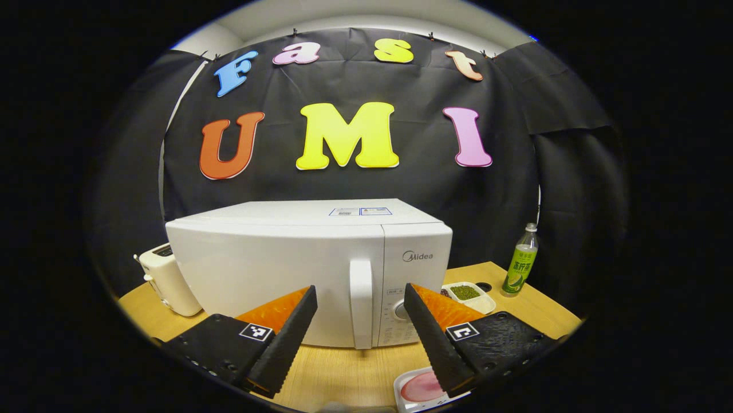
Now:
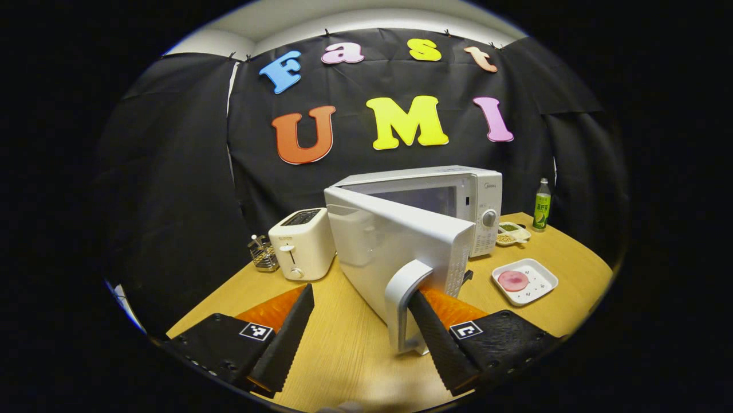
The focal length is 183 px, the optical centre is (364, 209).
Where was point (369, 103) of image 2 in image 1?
[304, 110]
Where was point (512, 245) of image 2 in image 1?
hidden
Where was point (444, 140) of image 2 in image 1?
[393, 161]
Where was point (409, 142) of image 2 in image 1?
[343, 162]
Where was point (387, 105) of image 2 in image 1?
[326, 112]
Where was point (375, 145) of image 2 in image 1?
[299, 164]
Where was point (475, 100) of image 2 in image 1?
[446, 110]
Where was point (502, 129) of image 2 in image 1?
[477, 150]
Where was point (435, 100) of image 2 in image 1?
[390, 108]
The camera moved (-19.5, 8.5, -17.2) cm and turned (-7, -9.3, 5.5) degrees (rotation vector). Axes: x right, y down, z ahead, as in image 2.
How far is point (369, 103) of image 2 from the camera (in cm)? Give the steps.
In image 1: (304, 110)
Lens distortion: too large to triangulate
Depth by eye ≈ 69.9 cm
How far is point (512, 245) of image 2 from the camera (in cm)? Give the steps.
In image 1: hidden, so can't triangulate
Depth by eye ≈ 40.8 cm
